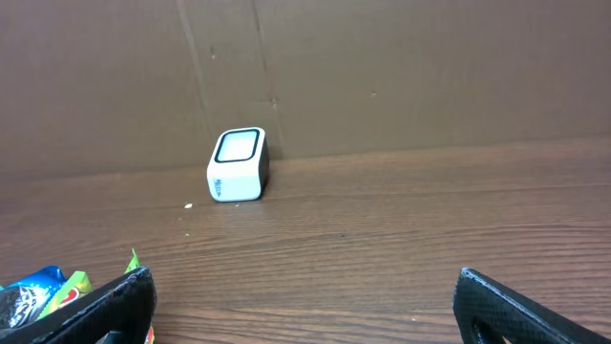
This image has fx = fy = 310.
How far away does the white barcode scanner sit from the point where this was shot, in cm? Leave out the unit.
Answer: 50.1
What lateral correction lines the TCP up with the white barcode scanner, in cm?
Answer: left 10.5
